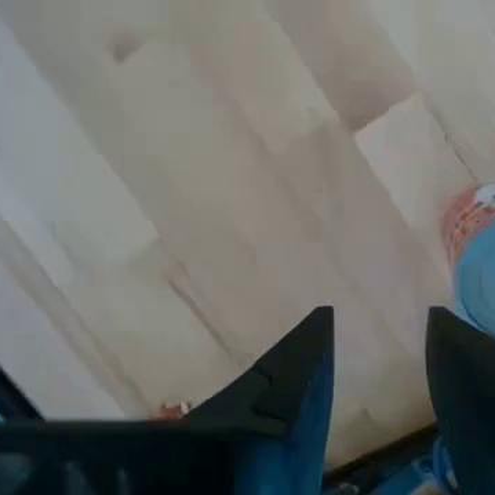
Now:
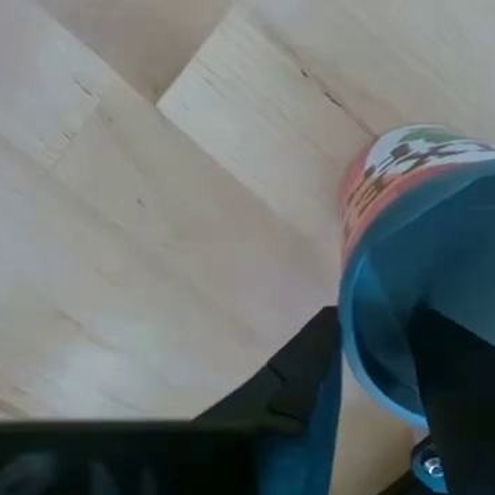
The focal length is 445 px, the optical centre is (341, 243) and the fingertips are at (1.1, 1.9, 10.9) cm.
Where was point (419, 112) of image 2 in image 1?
out of view
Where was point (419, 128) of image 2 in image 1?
out of view
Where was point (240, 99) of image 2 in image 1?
[403, 144]
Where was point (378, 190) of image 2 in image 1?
[487, 214]
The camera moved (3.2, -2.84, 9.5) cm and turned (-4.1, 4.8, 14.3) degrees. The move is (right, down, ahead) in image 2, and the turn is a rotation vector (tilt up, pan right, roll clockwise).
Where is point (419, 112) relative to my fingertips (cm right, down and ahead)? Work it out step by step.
Same point in image 1: out of view, so can't triangulate
Depth ≈ 15.3 cm
Right of the camera = (x - centre x) × depth / focal length = (419 - 341) × 15.3 / 445 = 2.7 cm
Down from the camera = (y - centre y) × depth / focal length = (112 - 243) × 15.3 / 445 = -4.5 cm
Offset = (right, down, depth) - fingertips = (2.7, -4.5, 15.3) - (1.1, 1.9, 10.9) = (1.6, -6.4, 4.4) cm
Between the fingers? no
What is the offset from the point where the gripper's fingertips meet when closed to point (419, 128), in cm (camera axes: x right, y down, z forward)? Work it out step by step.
Same point in image 1: out of view, so can't triangulate
Depth ≈ 14.5 cm
Right of the camera = (x - centre x) × depth / focal length = (419 - 341) × 14.5 / 445 = 2.5 cm
Down from the camera = (y - centre y) × depth / focal length = (128 - 243) × 14.5 / 445 = -3.7 cm
Offset = (right, down, depth) - fingertips = (2.5, -3.7, 14.5) - (1.1, 1.9, 10.9) = (1.4, -5.6, 3.6) cm
Between the fingers? no
